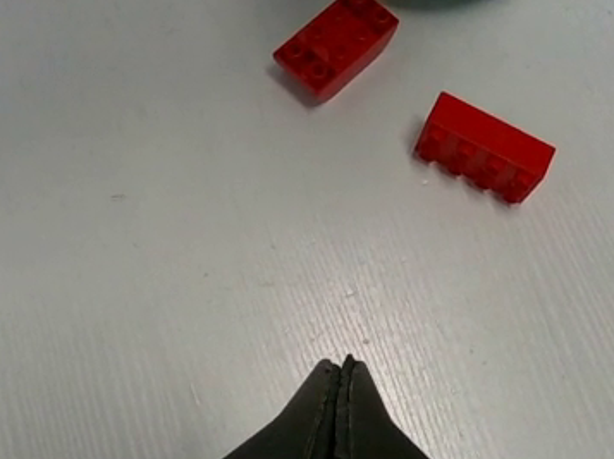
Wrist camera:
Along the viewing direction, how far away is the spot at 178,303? The camera is 32.1 cm from the spot at 178,303.
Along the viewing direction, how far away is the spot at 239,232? The camera is 33.5 cm from the spot at 239,232.
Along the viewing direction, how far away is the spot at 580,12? The camera is 39.7 cm from the spot at 580,12.
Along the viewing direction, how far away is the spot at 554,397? The camera is 31.3 cm from the spot at 554,397.
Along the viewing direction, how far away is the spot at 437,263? The camera is 33.5 cm from the spot at 437,263.
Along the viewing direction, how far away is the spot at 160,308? The camera is 31.9 cm from the spot at 160,308.
